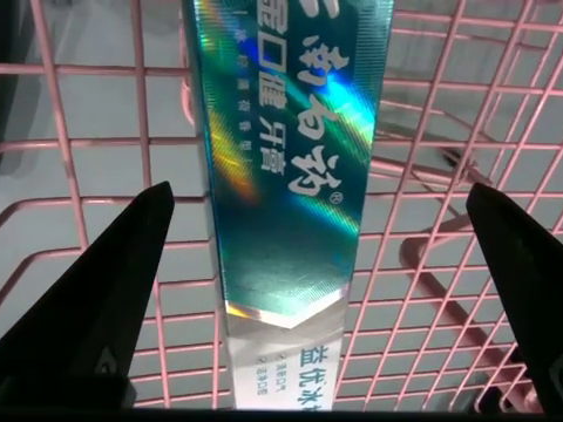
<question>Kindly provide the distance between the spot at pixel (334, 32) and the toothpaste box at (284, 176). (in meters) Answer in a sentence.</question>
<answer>Going straight from the spot at pixel (334, 32) to the toothpaste box at (284, 176) covers 0.032 m.</answer>
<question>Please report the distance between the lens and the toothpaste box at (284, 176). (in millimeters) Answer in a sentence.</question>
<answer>The toothpaste box at (284, 176) lies at roughly 89 mm from the camera.</answer>
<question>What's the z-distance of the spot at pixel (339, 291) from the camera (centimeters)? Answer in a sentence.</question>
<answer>Measured from the camera, the spot at pixel (339, 291) is 11.4 cm away.</answer>
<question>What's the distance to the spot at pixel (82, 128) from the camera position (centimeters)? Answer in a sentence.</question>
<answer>The range from the camera to the spot at pixel (82, 128) is 74.0 cm.</answer>
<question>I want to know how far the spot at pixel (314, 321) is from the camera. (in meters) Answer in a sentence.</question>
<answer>The camera sees the spot at pixel (314, 321) at a depth of 0.119 m.</answer>
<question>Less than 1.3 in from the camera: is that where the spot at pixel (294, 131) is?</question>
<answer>No</answer>
